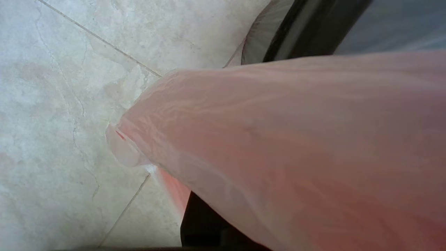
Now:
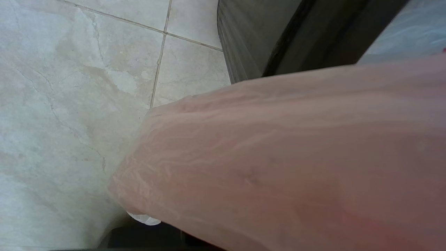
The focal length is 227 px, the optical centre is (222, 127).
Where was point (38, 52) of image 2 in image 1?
[87, 85]
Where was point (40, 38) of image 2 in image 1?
[95, 76]
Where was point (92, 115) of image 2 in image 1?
[107, 147]
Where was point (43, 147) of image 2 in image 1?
[46, 160]
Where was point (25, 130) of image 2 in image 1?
[38, 141]
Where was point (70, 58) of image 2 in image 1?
[112, 97]
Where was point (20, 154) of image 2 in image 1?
[20, 161]
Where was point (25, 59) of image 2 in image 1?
[73, 86]
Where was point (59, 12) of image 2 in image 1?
[121, 63]
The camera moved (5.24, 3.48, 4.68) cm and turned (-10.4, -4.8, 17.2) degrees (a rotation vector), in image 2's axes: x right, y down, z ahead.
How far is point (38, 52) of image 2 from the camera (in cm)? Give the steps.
Same point in image 1: (87, 85)
Lens distortion: small
With the camera's turn undone = (87, 85) rotated by (10.4, 4.8, -17.2) degrees = (95, 84)
Disparity in x = 95 - 38 = 57 px
Pixels from centre = 95 - 222 = -127 px
Depth = (focal length * move right - pixels from centre * move ahead) / disparity = (227 * 5.24 - (-127) * 4.68) / 57 = (1189.48 - (-594.36)) / 57 = 1783.84 / 57 = 31.3 cm
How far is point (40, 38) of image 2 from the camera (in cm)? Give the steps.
Same point in image 1: (95, 76)
Lens distortion: small
With the camera's turn undone = (95, 76) rotated by (10.4, 4.8, -17.2) degrees = (99, 73)
Disparity in x = 99 - 40 = 59 px
Pixels from centre = 99 - 222 = -123 px
Depth = (focal length * move right - pixels from centre * move ahead) / disparity = (227 * 5.24 - (-123) * 4.68) / 59 = (1189.48 - (-575.64)) / 59 = 1765.12 / 59 = 29.9 cm
